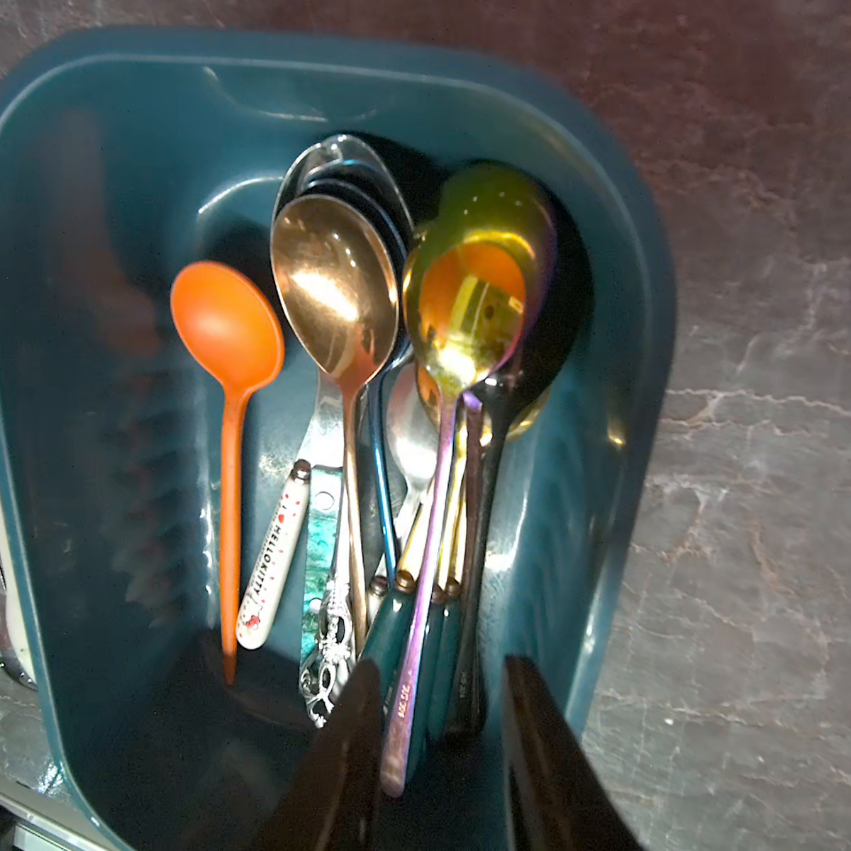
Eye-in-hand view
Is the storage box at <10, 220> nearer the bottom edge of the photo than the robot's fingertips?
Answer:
No.
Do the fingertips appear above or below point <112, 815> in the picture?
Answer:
Above.
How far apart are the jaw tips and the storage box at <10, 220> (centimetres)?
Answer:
About 14.3 centimetres.
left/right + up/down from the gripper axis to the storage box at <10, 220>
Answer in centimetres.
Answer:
10.6 centimetres left, then 7.6 centimetres up.
